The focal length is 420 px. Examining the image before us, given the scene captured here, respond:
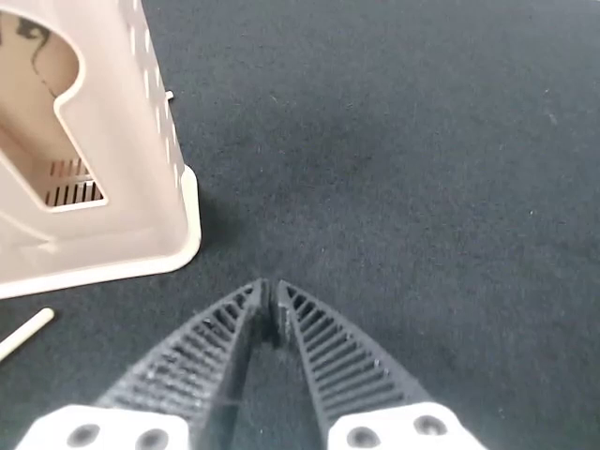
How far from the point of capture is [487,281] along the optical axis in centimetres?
20.6

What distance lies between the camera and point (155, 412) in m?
0.084

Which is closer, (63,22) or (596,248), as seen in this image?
(63,22)

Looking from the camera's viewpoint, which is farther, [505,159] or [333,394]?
[505,159]

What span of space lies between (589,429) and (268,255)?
155 mm

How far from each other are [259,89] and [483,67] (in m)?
0.158

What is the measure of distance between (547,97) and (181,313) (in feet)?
0.876

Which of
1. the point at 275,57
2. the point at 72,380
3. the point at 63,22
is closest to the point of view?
the point at 63,22

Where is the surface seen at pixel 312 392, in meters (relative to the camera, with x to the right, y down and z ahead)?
(0.004, 0.037, 0.091)

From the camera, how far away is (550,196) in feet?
0.772

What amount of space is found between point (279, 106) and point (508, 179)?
144 mm

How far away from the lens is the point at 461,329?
0.193 meters

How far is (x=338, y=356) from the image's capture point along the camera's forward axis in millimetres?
101

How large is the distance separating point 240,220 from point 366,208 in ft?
0.222

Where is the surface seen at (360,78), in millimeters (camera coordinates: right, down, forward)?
(45, -96, 292)

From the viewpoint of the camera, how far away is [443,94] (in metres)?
0.283

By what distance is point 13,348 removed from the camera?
180 mm

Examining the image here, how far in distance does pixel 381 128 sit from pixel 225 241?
121 mm

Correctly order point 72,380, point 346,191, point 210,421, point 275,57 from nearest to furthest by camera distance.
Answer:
point 210,421 → point 72,380 → point 346,191 → point 275,57

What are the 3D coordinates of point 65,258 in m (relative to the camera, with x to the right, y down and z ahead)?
(-0.104, 0.018, 0.193)

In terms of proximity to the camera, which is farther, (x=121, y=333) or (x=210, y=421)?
(x=121, y=333)

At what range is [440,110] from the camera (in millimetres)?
274

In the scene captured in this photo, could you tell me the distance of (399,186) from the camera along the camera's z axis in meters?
0.239
